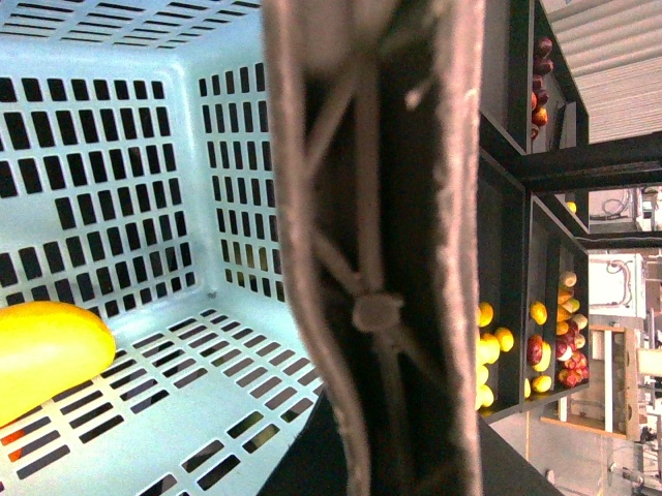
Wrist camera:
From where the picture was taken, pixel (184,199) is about 342 millimetres away.
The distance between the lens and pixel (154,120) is 316 millimetres.
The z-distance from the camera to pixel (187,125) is 328 millimetres.
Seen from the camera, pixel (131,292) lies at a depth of 307 millimetres.
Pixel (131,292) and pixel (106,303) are 19 millimetres apart.
